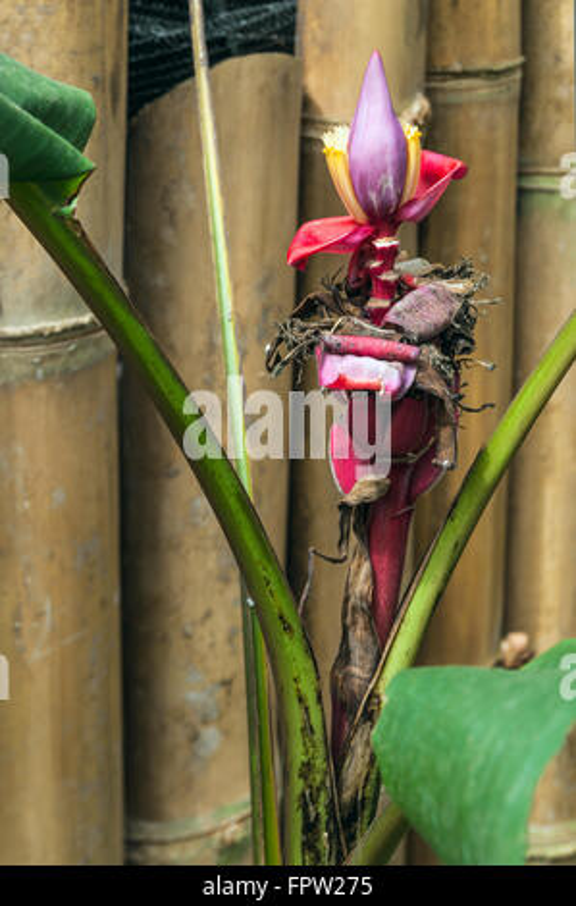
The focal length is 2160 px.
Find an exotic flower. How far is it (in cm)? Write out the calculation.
Location: (374, 187)
Opposite edges: (353, 282), (380, 56)
Span in the image = √((380 − 353)² + (282 − 56)²) = 228 px
True span ≈ 15.1 cm
Distance = focal length × true span ÷ span in the image = 2160 × 15.1 ÷ 228 = 143.1 cm
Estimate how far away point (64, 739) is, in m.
2.146
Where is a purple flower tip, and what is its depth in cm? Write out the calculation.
Location: (376, 147)
Opposite edges: (374, 51), (380, 220)
Span in the image = √((380 − 374)² + (220 − 51)²) = 169 px
True span ≈ 11.2 cm
Distance = focal length × true span ÷ span in the image = 2160 × 11.2 ÷ 169 = 143.1 cm
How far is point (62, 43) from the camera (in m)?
1.929
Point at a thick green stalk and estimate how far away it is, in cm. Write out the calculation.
Location: (230, 513)
Opposite edges: (33, 184), (328, 860)
Span in the image = √((328 − 33)² + (860 − 184)²) = 738 px
True span ≈ 49.7 cm
Distance = focal length × true span ÷ span in the image = 2160 × 49.7 ÷ 738 = 145.5 cm
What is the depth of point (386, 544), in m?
1.487
